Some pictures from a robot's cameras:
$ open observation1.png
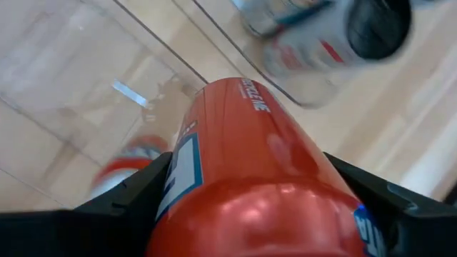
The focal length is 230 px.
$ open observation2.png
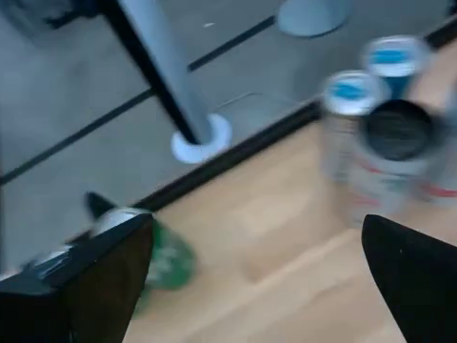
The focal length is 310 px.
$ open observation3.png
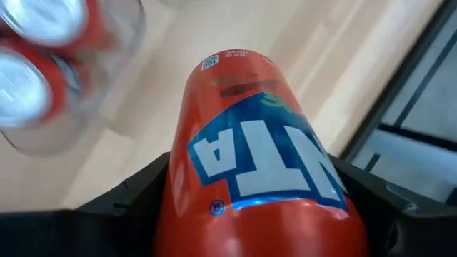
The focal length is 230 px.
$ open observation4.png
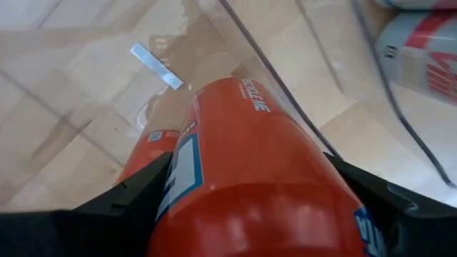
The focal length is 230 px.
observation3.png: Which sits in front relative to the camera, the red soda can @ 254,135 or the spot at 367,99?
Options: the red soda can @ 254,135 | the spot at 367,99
the red soda can @ 254,135
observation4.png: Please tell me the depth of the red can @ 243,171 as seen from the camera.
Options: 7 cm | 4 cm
7 cm
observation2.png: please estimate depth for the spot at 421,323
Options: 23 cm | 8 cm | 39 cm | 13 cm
8 cm
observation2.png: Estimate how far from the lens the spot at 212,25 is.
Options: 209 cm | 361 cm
209 cm
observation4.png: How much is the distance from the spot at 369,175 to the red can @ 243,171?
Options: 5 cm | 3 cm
5 cm
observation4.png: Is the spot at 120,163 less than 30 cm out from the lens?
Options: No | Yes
Yes
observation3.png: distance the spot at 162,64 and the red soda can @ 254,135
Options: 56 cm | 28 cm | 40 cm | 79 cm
28 cm
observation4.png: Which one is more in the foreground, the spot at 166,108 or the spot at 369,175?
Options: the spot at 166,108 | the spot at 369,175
the spot at 369,175
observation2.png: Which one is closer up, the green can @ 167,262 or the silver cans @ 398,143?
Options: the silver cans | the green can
the silver cans
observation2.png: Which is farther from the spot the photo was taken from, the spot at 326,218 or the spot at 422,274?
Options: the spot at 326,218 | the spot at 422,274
the spot at 326,218
